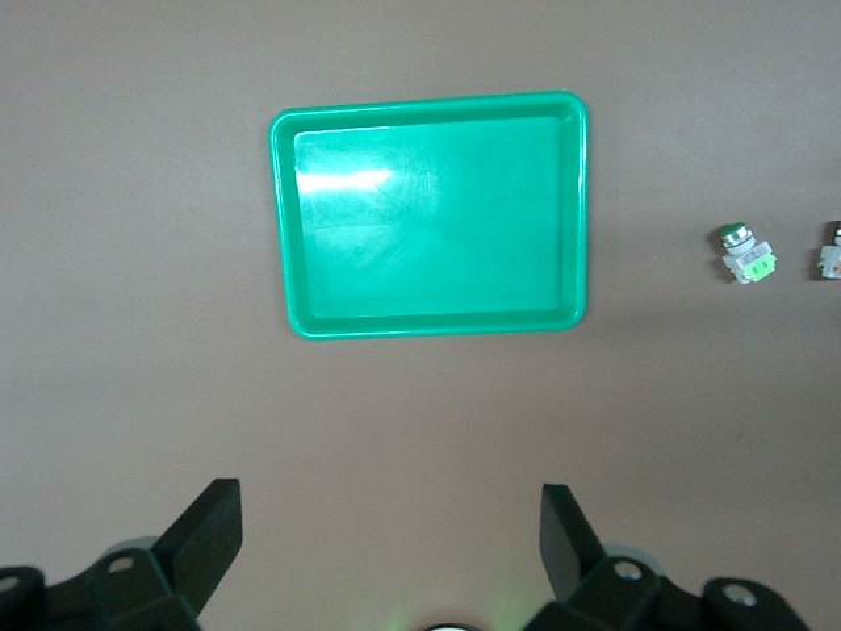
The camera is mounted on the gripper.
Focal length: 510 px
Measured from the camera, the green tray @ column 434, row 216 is 57.6 centimeters away.
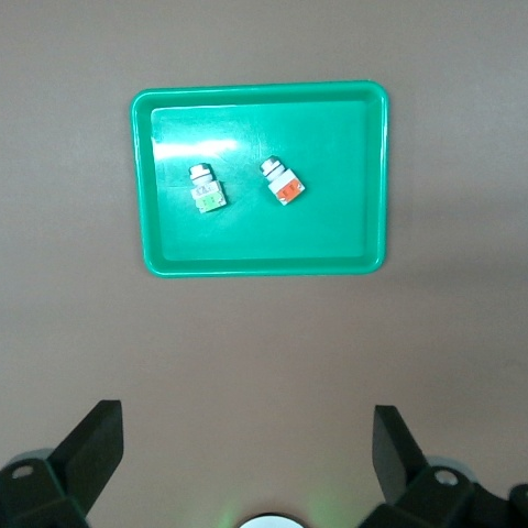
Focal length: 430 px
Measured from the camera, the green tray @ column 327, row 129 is 57.7 centimeters away.
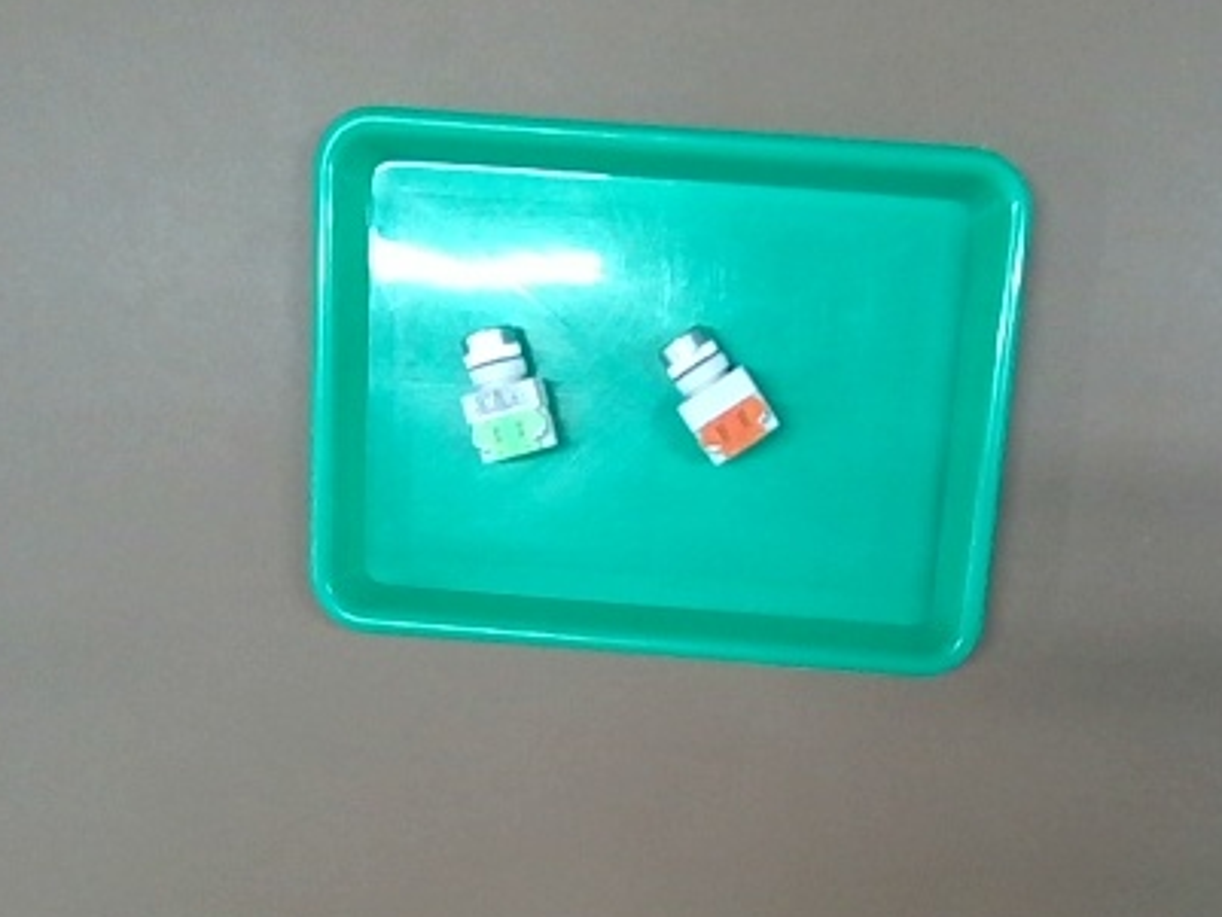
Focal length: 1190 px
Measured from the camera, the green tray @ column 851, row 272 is 58.0 centimeters away.
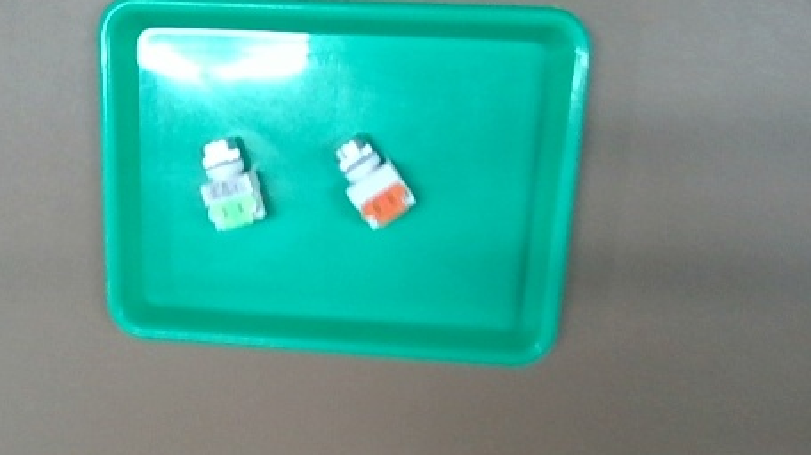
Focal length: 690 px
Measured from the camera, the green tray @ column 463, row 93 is 49.1 centimeters away.
